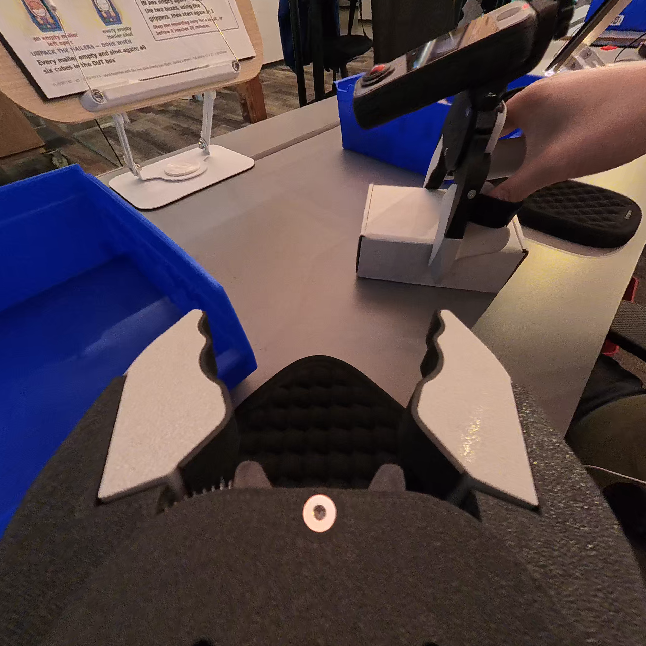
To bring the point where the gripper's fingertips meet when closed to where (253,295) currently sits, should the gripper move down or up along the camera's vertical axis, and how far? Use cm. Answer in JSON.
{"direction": "up", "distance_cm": 2.3}

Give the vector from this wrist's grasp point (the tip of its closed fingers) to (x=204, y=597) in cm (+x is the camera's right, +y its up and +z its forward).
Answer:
(-1.6, -4.9, -10.4)

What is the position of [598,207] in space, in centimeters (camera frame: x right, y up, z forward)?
(35.0, 14.7, 34.4)

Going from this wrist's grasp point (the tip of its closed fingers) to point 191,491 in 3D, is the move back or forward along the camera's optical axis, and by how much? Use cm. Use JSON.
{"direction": "back", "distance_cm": 8.0}

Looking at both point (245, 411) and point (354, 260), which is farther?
point (354, 260)

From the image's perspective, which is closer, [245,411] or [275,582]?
[275,582]

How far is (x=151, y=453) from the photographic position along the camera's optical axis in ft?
0.20

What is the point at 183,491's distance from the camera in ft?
0.20

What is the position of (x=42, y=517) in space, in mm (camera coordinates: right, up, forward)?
(-53, -37, 51)

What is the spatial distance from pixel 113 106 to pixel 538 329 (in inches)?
21.04

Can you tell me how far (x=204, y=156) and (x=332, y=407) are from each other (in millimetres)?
556

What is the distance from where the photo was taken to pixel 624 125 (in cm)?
17.0

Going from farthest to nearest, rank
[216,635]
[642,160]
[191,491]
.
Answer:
[642,160], [191,491], [216,635]

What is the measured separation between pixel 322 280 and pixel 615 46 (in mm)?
1802

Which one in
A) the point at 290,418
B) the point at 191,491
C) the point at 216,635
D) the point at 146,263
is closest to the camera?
the point at 216,635

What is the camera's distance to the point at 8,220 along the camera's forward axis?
0.886 ft

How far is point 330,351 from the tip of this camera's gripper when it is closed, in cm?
11.5

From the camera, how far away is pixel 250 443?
18.8 cm

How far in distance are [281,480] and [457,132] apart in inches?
11.20

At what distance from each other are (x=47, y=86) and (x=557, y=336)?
57.6 cm

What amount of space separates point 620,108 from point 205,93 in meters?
0.51

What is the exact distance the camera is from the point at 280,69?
4353 millimetres

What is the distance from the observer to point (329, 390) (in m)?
0.21

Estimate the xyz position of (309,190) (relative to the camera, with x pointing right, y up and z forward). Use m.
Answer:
(-0.023, 0.217, 0.444)

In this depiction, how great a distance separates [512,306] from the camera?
0.28 m

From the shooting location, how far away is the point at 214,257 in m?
0.34
